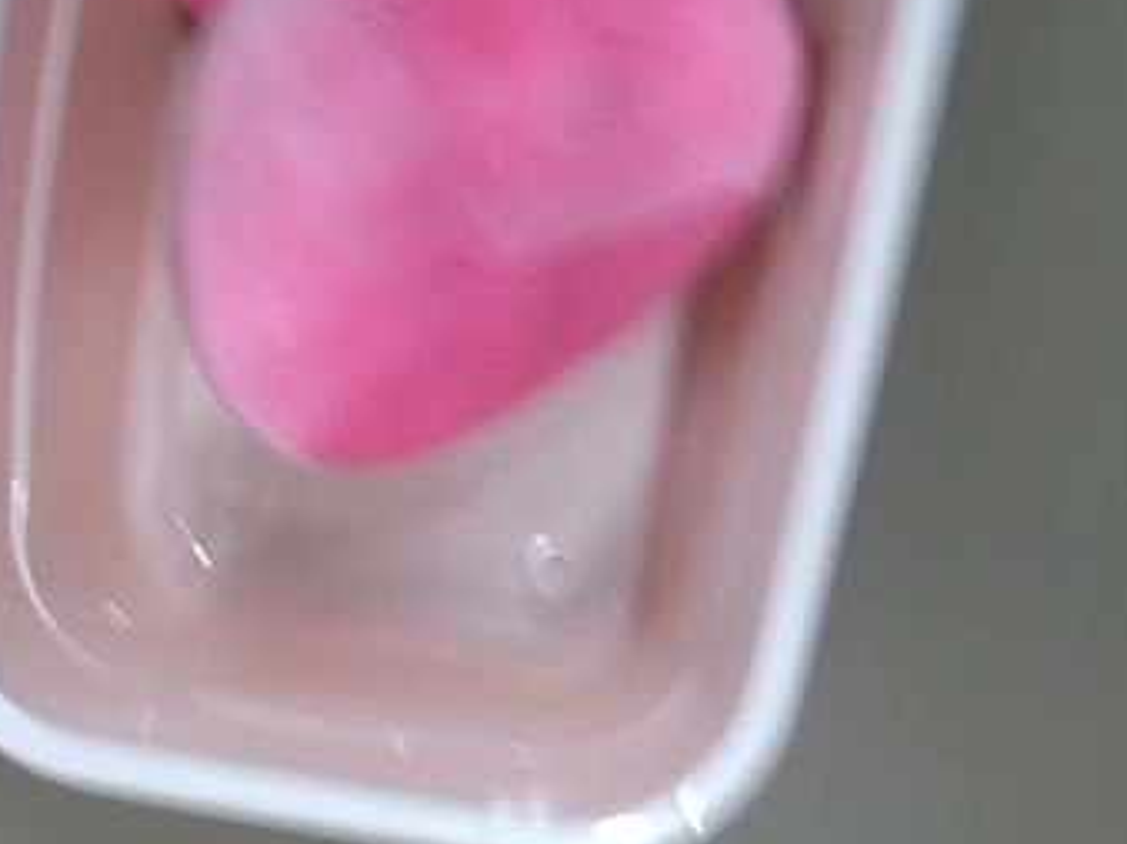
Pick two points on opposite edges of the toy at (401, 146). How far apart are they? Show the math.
Physical span ≈ 16.7 cm
Endpoints: (185, 146), (795, 146)
Span in the image = 795 - 185 = 610 px
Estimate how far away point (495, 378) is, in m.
0.355
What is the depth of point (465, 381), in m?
0.352
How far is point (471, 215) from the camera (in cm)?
32.9
